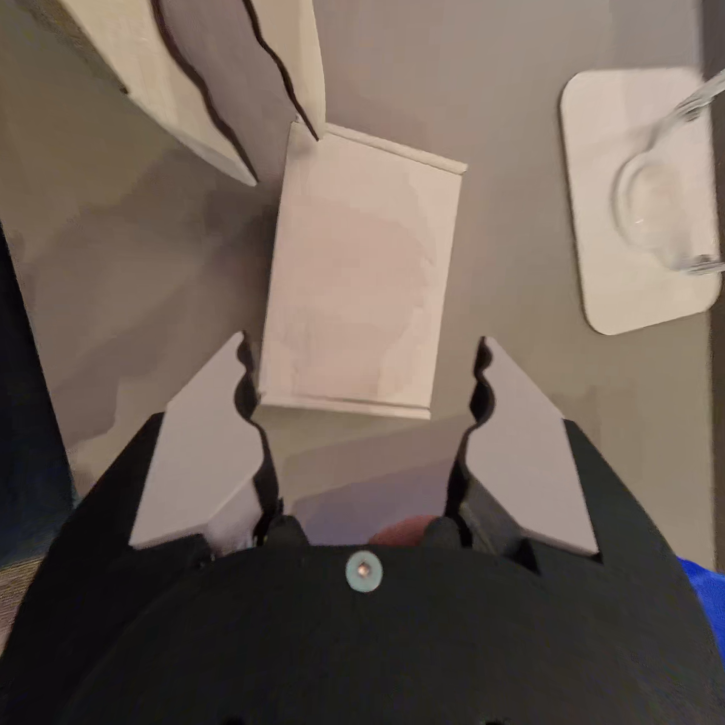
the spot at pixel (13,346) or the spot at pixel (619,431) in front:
the spot at pixel (13,346)
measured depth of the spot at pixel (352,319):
0.176 m
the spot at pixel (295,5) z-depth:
0.115 m
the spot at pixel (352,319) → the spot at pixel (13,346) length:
0.209 m
